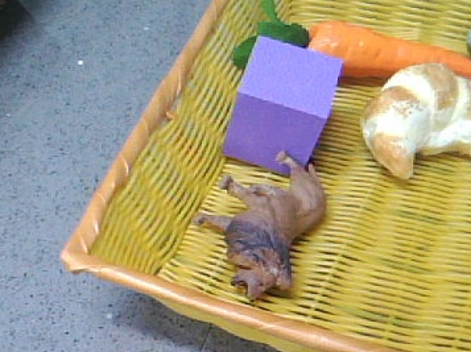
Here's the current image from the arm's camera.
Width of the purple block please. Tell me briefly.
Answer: Something like 5.7 centimetres.
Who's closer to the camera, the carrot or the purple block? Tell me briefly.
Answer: The purple block, by the look of it.
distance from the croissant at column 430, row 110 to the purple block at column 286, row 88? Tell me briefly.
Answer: It's about 10.0 centimetres.
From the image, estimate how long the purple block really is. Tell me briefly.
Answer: 8.1 centimetres or so.
